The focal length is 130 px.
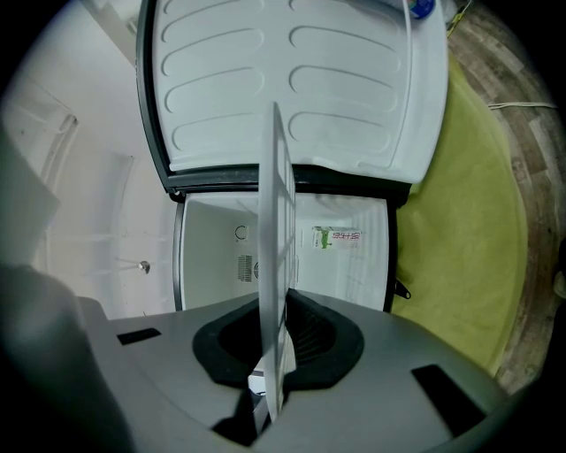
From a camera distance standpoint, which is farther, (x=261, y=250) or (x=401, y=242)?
(x=401, y=242)

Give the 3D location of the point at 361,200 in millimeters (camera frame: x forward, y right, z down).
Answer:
(237, 156, -46)

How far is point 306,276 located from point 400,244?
283mm

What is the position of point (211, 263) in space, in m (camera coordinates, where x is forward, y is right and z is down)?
(0.327, -0.190, 0.106)

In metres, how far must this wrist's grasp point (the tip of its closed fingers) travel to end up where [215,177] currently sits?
0.173

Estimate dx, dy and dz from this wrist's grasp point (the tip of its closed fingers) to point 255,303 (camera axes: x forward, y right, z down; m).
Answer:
(-0.027, -0.011, 0.000)

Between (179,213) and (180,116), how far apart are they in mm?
185

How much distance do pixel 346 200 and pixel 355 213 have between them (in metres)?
0.101

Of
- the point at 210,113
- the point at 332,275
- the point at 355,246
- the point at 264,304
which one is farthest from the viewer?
the point at 332,275

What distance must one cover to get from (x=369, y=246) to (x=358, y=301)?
0.136 meters

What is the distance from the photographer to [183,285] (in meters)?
0.223

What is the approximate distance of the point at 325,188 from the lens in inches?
8.12

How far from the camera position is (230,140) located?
15.9 centimetres

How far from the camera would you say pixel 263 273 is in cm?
7.1

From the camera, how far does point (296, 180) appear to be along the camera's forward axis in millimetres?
184

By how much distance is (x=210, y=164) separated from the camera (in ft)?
0.576

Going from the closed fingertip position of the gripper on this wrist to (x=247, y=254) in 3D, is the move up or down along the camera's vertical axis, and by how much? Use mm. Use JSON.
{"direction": "down", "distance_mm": 49}

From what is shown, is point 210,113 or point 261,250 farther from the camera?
point 210,113

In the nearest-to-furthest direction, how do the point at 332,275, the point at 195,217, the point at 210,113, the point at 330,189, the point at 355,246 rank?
the point at 210,113 → the point at 330,189 → the point at 195,217 → the point at 355,246 → the point at 332,275

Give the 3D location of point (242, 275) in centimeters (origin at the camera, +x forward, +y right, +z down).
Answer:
(42.4, -13.3, 17.5)

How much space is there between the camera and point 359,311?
0.212 feet

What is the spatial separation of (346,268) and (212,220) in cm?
40.1

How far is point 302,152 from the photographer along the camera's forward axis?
0.164 metres

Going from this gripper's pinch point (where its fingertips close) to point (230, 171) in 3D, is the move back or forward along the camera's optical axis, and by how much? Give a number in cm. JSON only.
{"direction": "forward", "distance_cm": 7.2}

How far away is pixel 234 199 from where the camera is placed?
9.84 inches

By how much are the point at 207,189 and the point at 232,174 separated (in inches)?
3.13
